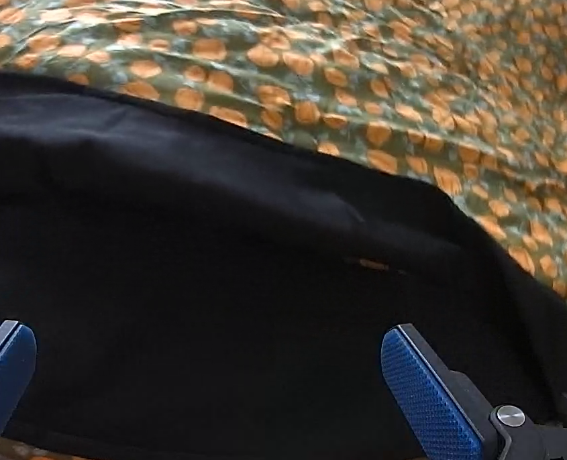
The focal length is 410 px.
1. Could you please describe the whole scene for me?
A large piece of black fabric lies across a green cloth printed with orange, rounded shapes. Two blue, textured gripper fingers reach in at the lower left and lower right edges of the view.
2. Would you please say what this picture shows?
It shows a black piece of fabric on a green and orange patterned cloth, with a gripper's blue fingers in front of it.
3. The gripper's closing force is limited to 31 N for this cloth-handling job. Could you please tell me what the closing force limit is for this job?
31 N
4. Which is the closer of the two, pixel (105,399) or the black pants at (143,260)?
pixel (105,399)
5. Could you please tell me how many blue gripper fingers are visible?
Two
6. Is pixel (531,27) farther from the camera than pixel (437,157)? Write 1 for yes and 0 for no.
1
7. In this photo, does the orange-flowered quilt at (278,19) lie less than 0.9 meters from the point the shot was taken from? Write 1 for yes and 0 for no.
1
